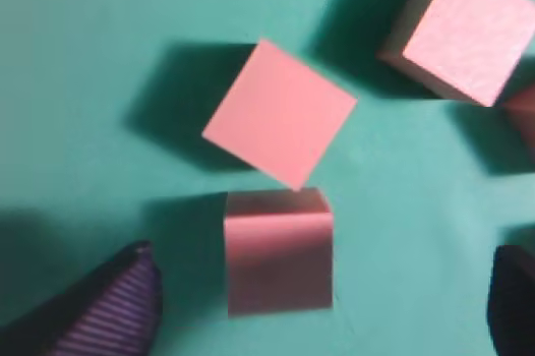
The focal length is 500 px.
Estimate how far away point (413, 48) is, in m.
0.13
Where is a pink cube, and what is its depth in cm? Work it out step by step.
Position in the image: (462, 33)
Endpoints: (409, 0), (515, 61)
Span in the image = sqrt((515 - 409)^2 + (61 - 0)^2) = 122 px
Real span ≈ 3.6 cm
Distance = focal length * real span / span in the image = 500 * 3.6 / 122 = 14.8 cm
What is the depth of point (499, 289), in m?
0.11
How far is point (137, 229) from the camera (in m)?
0.16
